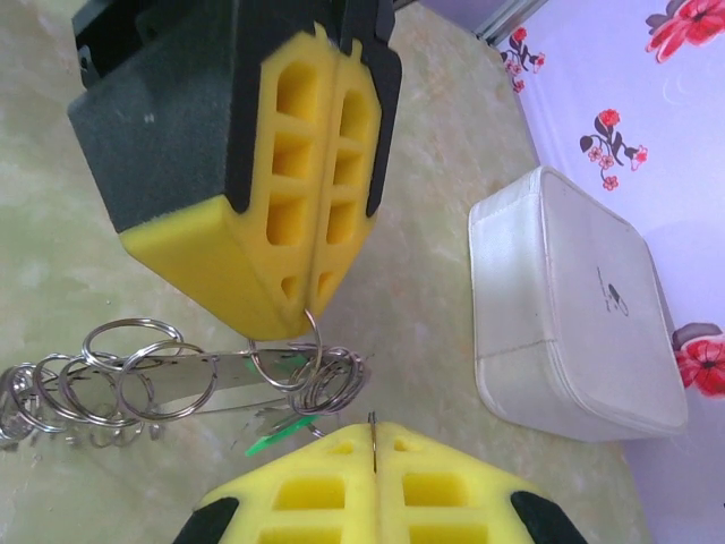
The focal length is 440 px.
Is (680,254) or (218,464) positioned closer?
(218,464)

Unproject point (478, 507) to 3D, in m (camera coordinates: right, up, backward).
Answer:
(0.016, -0.032, -0.061)

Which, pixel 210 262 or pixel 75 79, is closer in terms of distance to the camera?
pixel 210 262

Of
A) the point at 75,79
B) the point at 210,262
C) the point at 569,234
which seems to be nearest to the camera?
the point at 210,262

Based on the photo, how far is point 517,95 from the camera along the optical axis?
2.359ft

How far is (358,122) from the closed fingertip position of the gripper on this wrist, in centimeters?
7.2

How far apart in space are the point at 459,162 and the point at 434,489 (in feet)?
1.669

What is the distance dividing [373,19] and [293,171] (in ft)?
0.129

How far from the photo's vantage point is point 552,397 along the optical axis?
0.367m

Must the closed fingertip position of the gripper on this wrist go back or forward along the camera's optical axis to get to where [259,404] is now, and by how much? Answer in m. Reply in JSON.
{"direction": "forward", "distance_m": 0.190}

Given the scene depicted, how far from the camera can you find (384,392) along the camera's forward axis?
0.354m

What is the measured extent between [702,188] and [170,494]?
0.624m

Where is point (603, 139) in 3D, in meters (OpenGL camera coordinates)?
(0.337, 0.188, -0.621)

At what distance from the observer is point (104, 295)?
25.8 cm

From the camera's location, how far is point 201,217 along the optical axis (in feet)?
0.250

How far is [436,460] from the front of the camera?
0.241 feet

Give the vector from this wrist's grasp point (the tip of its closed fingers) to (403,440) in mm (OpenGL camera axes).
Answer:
(5, 5, 11)

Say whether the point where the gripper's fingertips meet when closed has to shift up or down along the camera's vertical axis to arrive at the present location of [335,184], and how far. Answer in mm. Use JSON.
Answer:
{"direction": "up", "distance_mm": 58}

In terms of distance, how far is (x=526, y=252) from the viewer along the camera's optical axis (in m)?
0.419

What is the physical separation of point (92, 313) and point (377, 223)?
24.6 cm

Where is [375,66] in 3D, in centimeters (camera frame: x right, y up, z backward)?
(0.2, 4.7, -10.1)

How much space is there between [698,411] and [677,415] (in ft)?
0.303

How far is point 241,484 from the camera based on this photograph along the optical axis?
0.068 metres

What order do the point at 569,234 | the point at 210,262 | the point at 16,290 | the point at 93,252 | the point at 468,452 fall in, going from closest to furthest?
the point at 210,262
the point at 16,290
the point at 93,252
the point at 468,452
the point at 569,234

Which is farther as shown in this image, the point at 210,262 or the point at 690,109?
the point at 690,109

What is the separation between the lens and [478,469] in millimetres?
70

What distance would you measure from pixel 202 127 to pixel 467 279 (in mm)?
417
